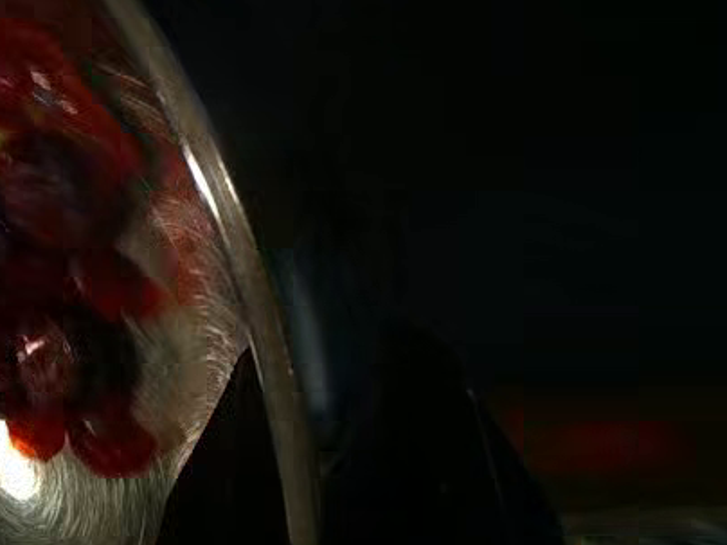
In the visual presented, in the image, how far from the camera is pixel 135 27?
62 mm

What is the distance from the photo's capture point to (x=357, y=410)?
0.07 metres

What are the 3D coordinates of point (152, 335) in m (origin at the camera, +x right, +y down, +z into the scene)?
(-0.039, 0.012, 0.132)

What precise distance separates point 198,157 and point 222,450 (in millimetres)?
28

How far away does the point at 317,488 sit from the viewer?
7.0 cm

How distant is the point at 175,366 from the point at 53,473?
0.142ft

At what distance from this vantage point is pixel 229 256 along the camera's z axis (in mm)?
64

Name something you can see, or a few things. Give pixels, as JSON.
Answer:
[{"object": "shiny metal bowl", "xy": [188, 168]}]

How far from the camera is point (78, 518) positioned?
0.15m

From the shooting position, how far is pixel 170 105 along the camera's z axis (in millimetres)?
62

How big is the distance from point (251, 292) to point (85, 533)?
0.11m

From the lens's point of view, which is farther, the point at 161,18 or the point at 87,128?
the point at 87,128

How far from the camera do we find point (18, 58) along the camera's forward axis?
0.12 metres

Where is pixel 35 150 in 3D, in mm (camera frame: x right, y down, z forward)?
(-60, -22, 129)

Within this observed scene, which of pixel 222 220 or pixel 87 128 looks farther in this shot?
pixel 87 128

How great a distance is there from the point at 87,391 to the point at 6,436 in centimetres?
2.6

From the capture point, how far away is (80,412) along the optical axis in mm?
140
